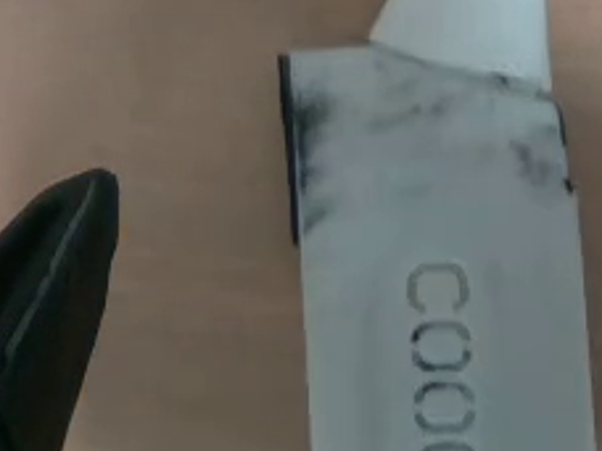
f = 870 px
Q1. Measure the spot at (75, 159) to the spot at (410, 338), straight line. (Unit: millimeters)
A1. 68 mm

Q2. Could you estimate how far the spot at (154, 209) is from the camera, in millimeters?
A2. 152 mm

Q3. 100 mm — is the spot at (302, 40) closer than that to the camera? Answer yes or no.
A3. No

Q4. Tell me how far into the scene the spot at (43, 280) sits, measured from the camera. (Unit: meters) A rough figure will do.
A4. 0.10 m

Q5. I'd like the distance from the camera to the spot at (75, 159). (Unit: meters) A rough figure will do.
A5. 0.16 m

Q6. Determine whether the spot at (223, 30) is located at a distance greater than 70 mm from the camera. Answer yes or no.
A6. Yes

